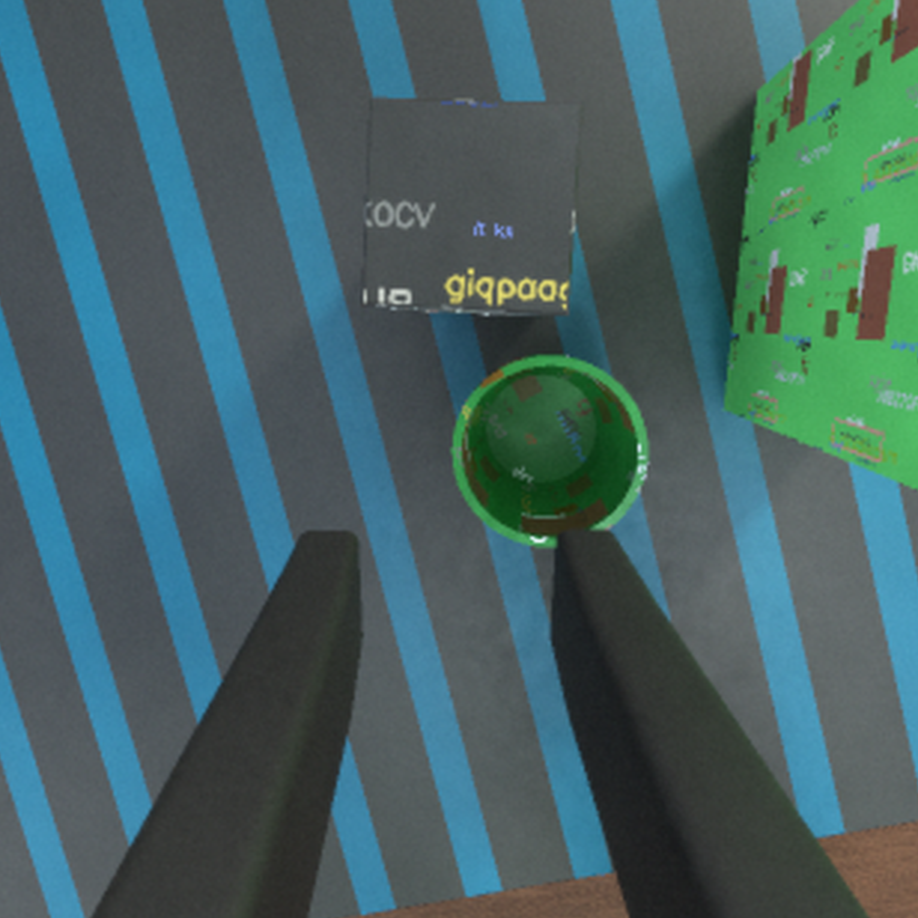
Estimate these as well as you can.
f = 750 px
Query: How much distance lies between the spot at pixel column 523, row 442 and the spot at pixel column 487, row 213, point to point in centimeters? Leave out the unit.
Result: 16.9
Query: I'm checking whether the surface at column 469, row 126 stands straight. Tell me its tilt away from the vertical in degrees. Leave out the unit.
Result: 90
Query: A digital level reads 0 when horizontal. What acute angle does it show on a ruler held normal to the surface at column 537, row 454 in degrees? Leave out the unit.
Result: 90
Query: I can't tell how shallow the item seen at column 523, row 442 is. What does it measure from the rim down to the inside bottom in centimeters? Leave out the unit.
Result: 6.0
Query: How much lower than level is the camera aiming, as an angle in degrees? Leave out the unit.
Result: 79
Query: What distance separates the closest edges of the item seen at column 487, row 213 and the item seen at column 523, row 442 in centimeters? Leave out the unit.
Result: 1.4
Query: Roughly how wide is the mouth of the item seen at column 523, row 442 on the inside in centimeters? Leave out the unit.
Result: 6.4
